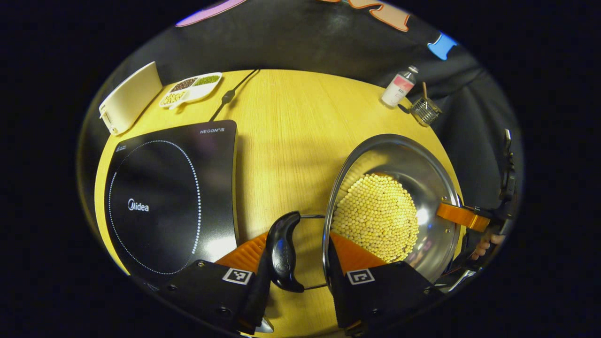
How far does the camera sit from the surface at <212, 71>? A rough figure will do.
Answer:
0.29 m.
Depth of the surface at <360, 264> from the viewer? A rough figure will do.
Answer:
0.08 m.
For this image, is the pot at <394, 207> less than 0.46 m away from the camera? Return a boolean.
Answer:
True
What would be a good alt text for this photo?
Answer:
A gripper holds a pan of small yellow pieces by its handle over a wooden table.
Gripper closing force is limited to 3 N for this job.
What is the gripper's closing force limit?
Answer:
3 N
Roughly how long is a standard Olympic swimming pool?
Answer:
50 metres
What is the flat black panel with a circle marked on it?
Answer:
An induction cooktop
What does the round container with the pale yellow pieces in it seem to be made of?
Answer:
Shiny metal
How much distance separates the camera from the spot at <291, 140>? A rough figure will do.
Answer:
0.23 m.
